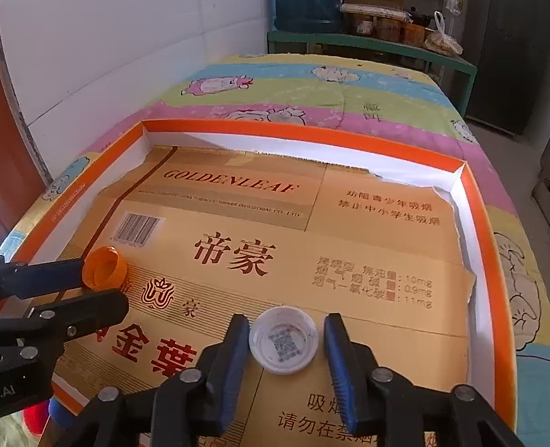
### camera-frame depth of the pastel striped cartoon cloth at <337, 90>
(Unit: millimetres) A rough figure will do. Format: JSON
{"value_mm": 374}

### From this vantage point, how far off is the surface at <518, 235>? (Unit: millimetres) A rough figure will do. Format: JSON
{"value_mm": 171}

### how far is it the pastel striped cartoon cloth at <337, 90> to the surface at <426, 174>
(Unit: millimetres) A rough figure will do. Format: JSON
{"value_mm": 237}

